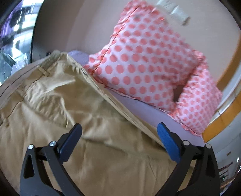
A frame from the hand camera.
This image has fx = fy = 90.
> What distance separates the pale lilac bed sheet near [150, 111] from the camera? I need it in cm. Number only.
36.4
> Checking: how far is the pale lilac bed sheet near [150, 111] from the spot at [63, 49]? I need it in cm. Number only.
63.2
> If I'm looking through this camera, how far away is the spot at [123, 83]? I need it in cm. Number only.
32.2
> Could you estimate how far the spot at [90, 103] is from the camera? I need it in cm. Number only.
23.7
